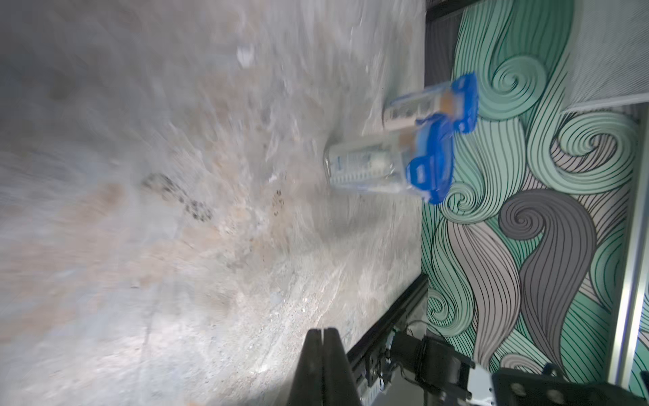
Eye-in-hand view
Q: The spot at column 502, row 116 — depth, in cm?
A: 57.6 centimetres
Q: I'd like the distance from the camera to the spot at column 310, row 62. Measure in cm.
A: 29.0 centimetres
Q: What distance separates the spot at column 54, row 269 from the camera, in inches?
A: 5.5 inches
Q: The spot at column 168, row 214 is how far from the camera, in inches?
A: 7.2 inches
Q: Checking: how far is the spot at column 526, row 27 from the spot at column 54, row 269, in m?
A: 0.863 metres
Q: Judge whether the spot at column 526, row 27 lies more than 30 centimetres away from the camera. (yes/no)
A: yes
